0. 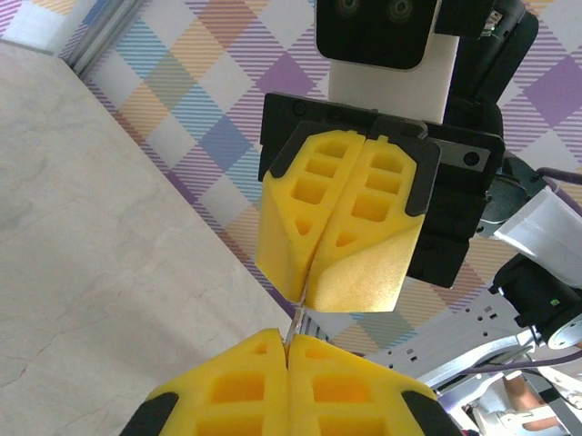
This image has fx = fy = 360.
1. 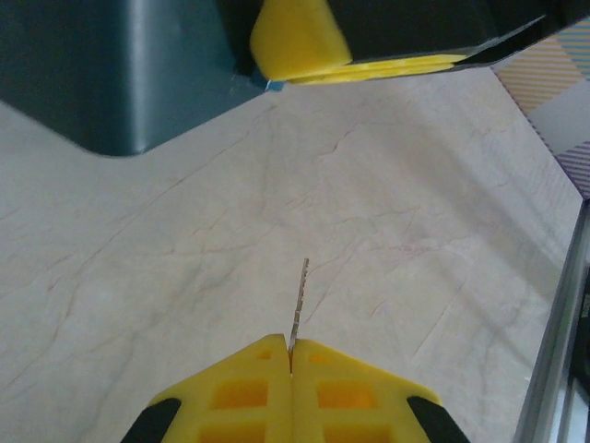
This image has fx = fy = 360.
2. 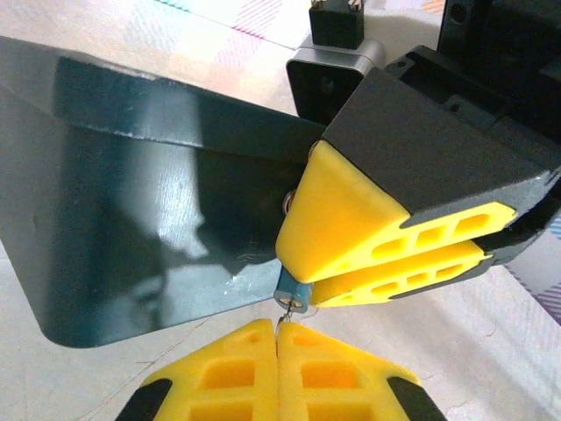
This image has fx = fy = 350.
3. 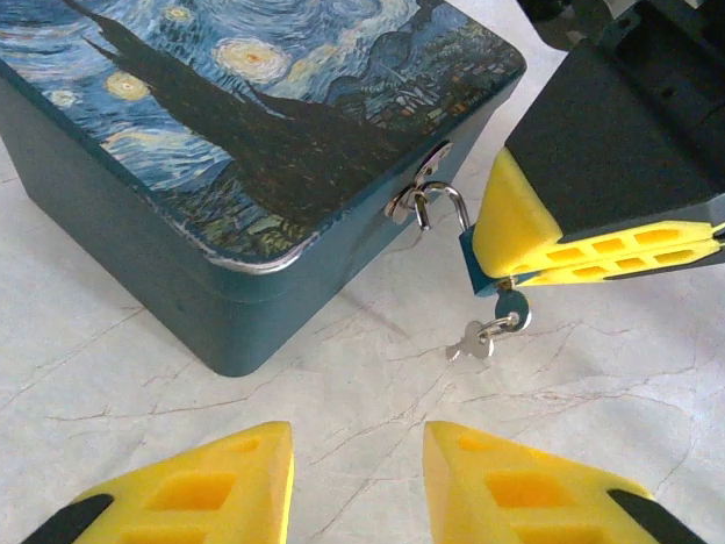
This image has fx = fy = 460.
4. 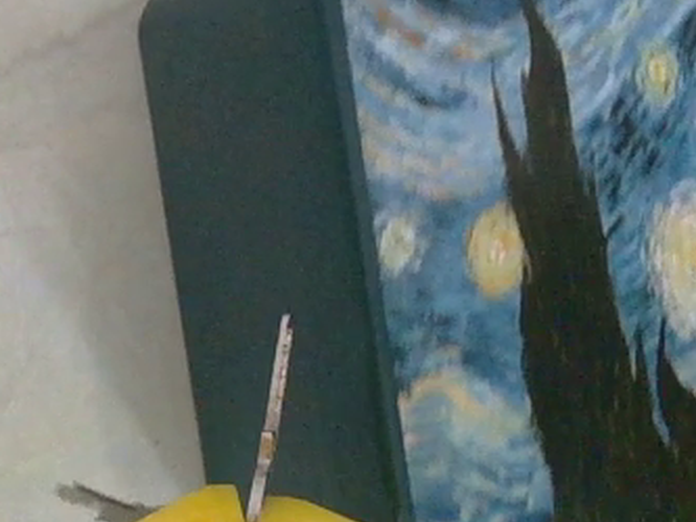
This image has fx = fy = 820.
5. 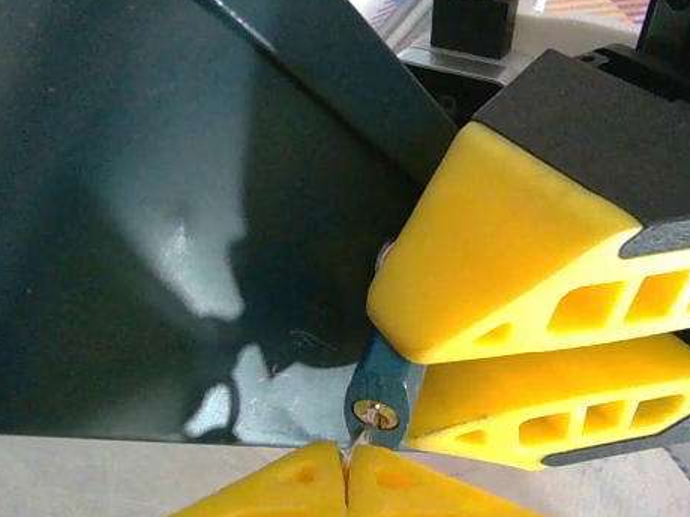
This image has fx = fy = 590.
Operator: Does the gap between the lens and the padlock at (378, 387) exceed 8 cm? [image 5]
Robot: Yes
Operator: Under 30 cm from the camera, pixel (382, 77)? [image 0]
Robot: Yes
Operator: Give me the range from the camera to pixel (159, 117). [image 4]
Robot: About 15.4 cm
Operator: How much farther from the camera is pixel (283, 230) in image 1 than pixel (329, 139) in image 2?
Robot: 11.5 cm
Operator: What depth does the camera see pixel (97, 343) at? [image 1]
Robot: About 13.8 cm
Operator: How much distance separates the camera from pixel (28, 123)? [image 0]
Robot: About 51.1 cm
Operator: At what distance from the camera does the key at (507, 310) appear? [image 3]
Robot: About 15.2 cm
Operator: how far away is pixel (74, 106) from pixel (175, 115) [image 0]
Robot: About 19.8 cm
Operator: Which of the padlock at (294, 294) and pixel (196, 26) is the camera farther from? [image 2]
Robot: Pixel (196, 26)
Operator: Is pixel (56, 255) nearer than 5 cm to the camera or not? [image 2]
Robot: No
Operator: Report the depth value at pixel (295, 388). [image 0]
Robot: About 6.4 cm
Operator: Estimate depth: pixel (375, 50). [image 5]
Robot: About 8.6 cm
